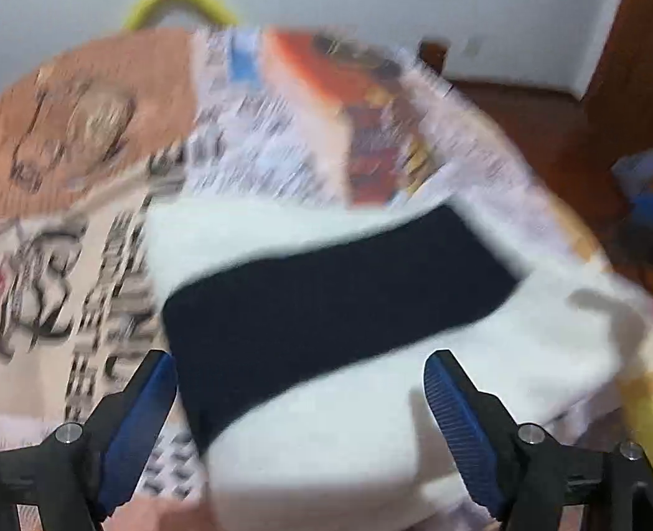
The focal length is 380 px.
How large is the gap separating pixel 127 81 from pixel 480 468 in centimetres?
62.3

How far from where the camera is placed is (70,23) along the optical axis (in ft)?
3.028

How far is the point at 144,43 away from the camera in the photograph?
1.792 feet

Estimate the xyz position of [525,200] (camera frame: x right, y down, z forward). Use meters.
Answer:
(0.196, -0.063, 0.338)

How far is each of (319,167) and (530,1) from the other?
1.772 metres

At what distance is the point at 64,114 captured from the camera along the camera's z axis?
44.6 cm

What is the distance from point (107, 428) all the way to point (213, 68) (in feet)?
1.915

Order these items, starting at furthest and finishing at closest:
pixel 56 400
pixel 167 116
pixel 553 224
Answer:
pixel 167 116 > pixel 553 224 > pixel 56 400

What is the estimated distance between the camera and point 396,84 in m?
0.538

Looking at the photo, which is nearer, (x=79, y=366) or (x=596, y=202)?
(x=79, y=366)

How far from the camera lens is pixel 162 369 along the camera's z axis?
0.102 meters

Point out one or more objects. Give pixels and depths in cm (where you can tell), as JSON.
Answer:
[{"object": "printed blanket", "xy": [81, 154], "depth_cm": 44.3}, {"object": "navy band", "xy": [343, 303]}]

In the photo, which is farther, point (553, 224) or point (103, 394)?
point (553, 224)

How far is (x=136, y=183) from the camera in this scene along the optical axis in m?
0.349

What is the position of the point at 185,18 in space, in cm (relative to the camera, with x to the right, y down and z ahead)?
(-48.6, -87.4, 108.4)

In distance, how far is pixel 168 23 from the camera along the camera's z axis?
107.4cm

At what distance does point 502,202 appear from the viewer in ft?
1.119

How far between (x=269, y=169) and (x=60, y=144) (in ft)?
1.161
